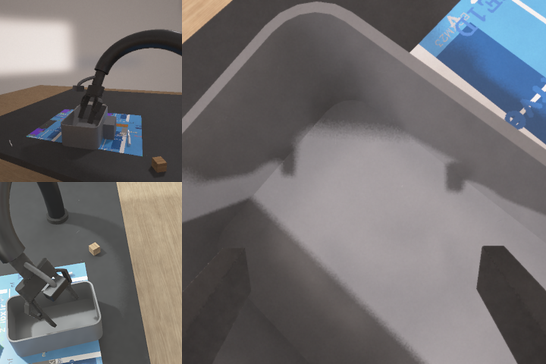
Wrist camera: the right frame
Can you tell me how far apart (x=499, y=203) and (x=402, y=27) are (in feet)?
0.449

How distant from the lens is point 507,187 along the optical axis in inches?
5.68

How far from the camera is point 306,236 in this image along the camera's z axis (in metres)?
0.197

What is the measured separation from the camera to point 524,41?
0.654 feet

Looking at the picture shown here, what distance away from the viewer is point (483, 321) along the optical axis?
6.87 inches

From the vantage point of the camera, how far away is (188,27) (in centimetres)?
116.9

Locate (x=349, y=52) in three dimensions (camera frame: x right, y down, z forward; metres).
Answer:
(-0.007, -0.062, 0.145)

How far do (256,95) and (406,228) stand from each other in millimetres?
114

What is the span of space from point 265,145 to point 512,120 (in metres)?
0.153

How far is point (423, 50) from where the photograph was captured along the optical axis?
8.20 inches

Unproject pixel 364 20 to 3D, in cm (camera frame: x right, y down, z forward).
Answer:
(0.1, -11.6, 21.8)

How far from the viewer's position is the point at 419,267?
18.4cm

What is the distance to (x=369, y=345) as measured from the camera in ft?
0.594

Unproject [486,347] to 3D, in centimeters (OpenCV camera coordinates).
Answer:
(6.9, 9.4, 17.2)

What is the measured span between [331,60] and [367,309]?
144 millimetres

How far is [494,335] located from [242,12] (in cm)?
28.2

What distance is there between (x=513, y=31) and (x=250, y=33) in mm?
188

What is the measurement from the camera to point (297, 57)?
0.146 metres
